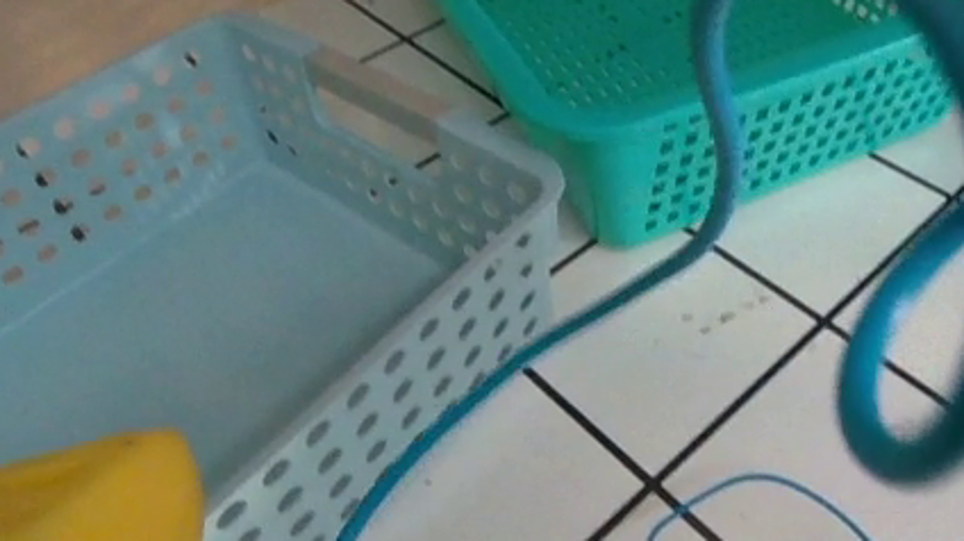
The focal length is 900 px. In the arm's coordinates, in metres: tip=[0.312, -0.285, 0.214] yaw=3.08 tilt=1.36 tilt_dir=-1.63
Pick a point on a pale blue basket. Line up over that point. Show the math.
Pale blue basket: at (171, 246)
Going straight down, the gripper lands: below the picture
Offset right in the picture ≈ -0.210 m
Offset up in the picture ≈ 0.238 m
Picture right, in the arm's axes = (cos(yaw), sin(yaw)) = (cos(3.08), sin(3.08)) = (-0.998, 0.062)
Picture up, in the arm's axes = (-sin(yaw), cos(yaw)) = (-0.062, -0.998)
Move = offset right · picture right + offset up · picture up = -0.210 · (-0.998, 0.062) + 0.238 · (-0.062, -0.998) = (0.195, -0.251) m
New position = tip + move = (0.312, -0.285) + (0.195, -0.251) = (0.507, -0.536) m
Length of the move = √(0.195² + (-0.251)²) = 0.318 m
Lined up before moving (within 0.02 m)? 0.318 ≥ 0.02, so no
